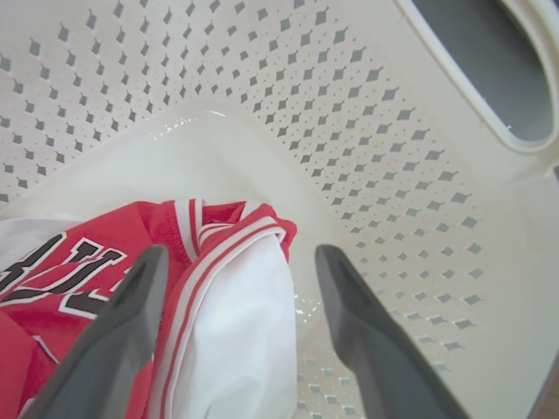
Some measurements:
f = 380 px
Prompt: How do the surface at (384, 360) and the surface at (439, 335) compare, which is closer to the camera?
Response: surface at (384, 360)

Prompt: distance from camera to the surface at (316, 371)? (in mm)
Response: 196

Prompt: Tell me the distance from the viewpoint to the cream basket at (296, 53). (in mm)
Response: 184

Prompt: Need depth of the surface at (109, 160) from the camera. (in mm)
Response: 231

